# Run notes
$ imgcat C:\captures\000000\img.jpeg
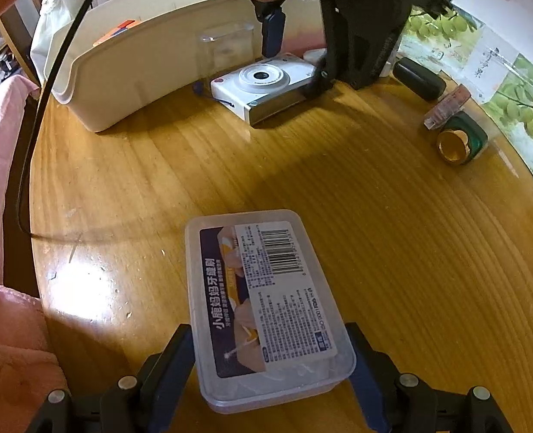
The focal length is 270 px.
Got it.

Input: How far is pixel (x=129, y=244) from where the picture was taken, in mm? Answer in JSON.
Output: {"value_mm": 160}
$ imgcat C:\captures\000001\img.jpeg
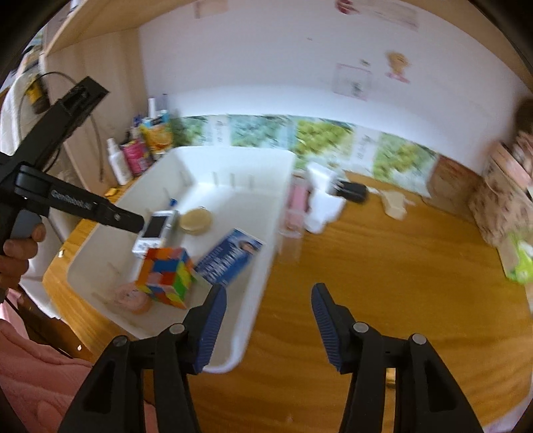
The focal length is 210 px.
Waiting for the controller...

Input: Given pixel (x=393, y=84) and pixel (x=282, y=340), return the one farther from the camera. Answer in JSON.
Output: {"value": "pixel (x=393, y=84)"}
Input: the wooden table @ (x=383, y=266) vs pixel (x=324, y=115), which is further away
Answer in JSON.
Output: {"value": "pixel (x=324, y=115)"}
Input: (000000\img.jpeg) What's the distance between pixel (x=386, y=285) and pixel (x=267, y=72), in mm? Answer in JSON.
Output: {"value_mm": 185}
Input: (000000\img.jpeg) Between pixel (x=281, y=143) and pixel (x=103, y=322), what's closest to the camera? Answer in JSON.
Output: {"value": "pixel (x=103, y=322)"}
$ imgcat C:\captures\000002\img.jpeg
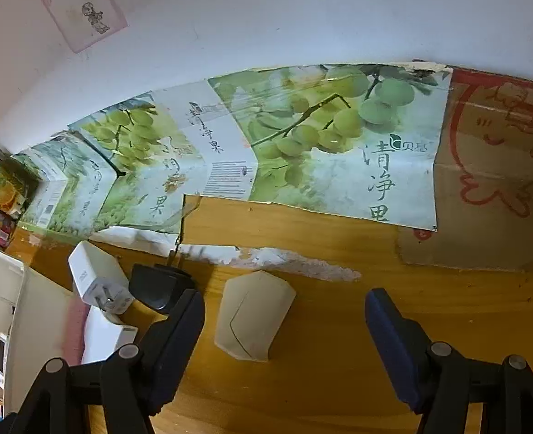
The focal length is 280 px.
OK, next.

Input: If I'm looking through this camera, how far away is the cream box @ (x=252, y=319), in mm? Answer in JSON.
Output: {"value_mm": 169}
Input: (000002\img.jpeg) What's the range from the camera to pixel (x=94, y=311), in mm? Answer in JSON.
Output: {"value_mm": 215}
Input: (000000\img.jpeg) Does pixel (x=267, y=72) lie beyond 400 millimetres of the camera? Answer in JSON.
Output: {"value": false}
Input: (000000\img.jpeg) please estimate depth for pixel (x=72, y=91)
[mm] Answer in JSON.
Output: {"value_mm": 153}
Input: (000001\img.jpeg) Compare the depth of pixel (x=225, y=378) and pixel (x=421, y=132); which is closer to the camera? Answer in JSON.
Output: {"value": "pixel (x=225, y=378)"}
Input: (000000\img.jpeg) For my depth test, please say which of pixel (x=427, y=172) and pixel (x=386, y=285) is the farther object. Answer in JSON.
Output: {"value": "pixel (x=427, y=172)"}
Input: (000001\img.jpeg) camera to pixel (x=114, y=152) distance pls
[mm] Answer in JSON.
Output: {"value_mm": 371}
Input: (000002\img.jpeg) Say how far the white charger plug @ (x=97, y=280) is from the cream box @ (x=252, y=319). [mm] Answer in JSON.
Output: {"value_mm": 132}
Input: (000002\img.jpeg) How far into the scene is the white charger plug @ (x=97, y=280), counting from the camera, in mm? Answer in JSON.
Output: {"value_mm": 197}
